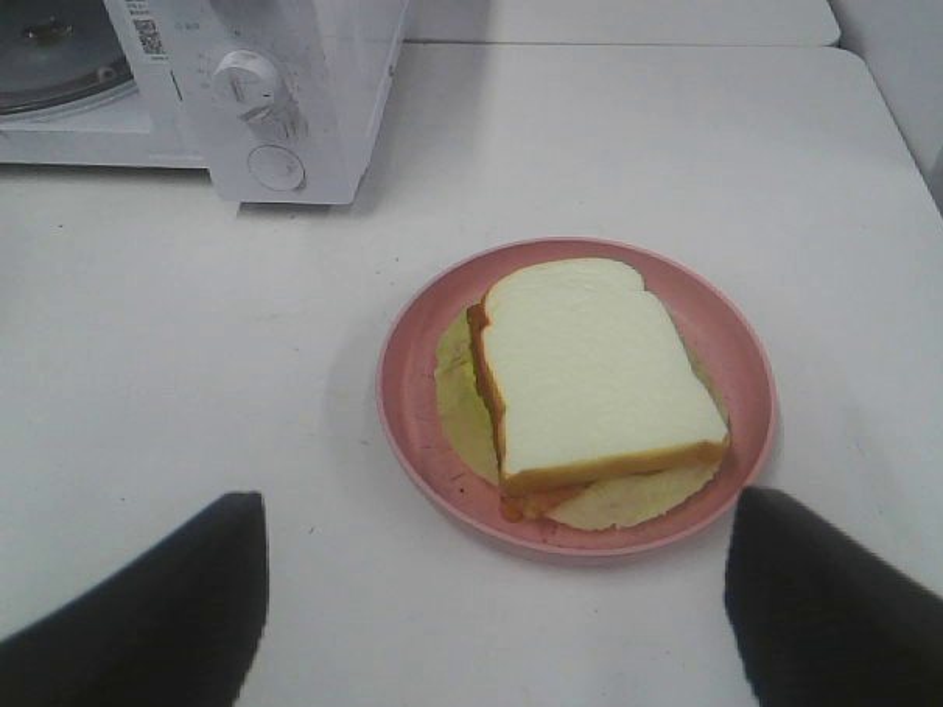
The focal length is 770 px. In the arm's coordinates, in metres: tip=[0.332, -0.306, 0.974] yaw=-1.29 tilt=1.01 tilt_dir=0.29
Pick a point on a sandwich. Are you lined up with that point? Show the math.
Sandwich: at (592, 376)
Going straight down, the gripper lands: below the image
Error right in the image ≈ 0.049 m
Error up in the image ≈ 0.170 m
Image right, in the arm's axes = (cos(yaw), sin(yaw)) = (cos(-1.29), sin(-1.29)) = (0.277, -0.961)
Image up, in the arm's axes = (-sin(yaw), cos(yaw)) = (0.961, 0.277)
Move = error right · image right + error up · image up = 0.049 · (0.277, -0.961) + 0.170 · (0.961, 0.277) = (0.177, 0.000) m
Target = tip + move = (0.332, -0.306) + (0.177, 0.000) = (0.509, -0.306) m
Distance to move = √(0.177² + 0.000²) = 0.177 m
Lined up (within 0.02 m)? 0.177 ≥ 0.02, so no
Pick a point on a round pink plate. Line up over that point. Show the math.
Round pink plate: at (417, 408)
Going straight down, the gripper lands: below the image
Error right in the image ≈ -0.041 m
Error up in the image ≈ 0.179 m
Image right, in the arm's axes = (cos(yaw), sin(yaw)) = (cos(-1.29), sin(-1.29)) = (0.277, -0.961)
Image up, in the arm's axes = (-sin(yaw), cos(yaw)) = (0.961, 0.277)
Move = error right · image right + error up · image up = -0.041 · (0.277, -0.961) + 0.179 · (0.961, 0.277) = (0.161, 0.089) m
Target = tip + move = (0.332, -0.306) + (0.161, 0.089) = (0.493, -0.217) m
Distance to move = √(0.161² + 0.089²) = 0.184 m
Lined up before moving (within 0.02 m)? 0.184 ≥ 0.02, so no
